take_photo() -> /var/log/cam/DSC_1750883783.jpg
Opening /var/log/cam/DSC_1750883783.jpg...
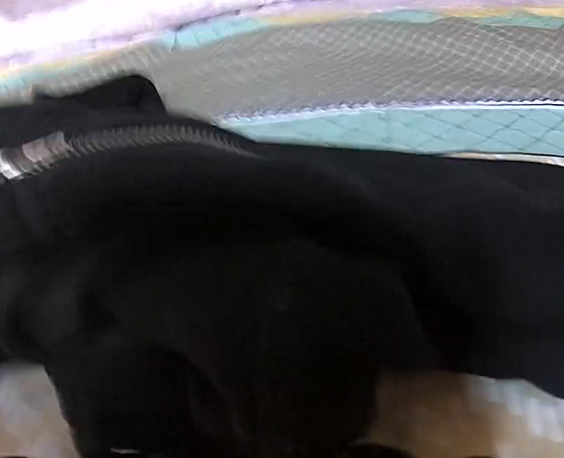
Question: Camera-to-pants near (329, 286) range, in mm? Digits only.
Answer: 118

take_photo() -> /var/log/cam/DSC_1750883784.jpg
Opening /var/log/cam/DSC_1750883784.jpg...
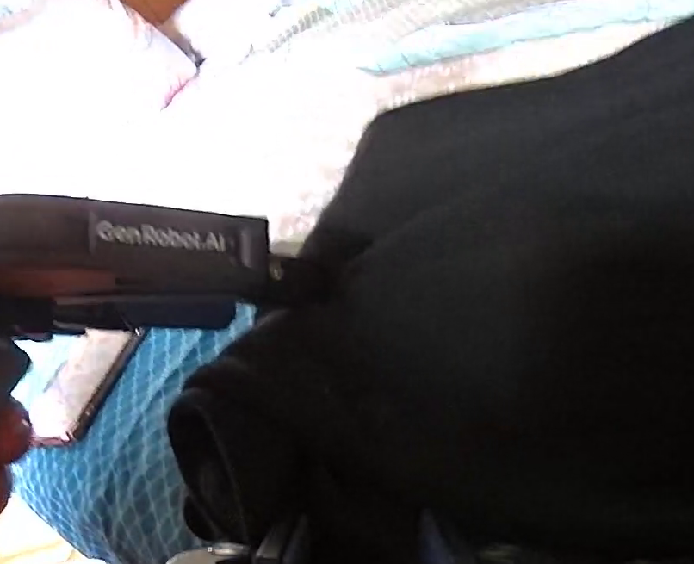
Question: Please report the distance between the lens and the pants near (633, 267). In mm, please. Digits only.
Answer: 144

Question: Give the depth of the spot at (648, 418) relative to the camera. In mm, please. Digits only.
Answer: 120

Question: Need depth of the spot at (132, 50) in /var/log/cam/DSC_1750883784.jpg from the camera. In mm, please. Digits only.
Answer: 933

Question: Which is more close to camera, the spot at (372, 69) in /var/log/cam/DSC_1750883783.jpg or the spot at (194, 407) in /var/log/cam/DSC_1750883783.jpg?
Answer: spot at (194, 407) in /var/log/cam/DSC_1750883783.jpg

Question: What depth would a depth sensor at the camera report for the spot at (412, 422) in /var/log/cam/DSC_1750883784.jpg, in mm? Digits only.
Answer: 137

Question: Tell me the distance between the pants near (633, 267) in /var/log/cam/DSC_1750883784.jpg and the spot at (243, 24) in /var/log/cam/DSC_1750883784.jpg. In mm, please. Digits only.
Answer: 1032

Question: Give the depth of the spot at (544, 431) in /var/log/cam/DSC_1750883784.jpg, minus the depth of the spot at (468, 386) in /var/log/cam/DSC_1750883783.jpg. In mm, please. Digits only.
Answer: -64

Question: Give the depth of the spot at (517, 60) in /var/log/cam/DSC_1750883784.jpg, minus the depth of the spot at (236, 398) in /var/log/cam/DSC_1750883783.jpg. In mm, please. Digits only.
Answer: 382

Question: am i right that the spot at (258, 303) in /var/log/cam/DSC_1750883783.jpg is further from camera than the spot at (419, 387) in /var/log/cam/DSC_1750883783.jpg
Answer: No.

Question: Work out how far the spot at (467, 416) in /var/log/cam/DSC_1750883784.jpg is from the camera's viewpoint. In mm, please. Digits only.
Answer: 133

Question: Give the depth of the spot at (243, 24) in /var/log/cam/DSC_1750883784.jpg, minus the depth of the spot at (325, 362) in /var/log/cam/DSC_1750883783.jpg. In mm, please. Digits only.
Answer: 927

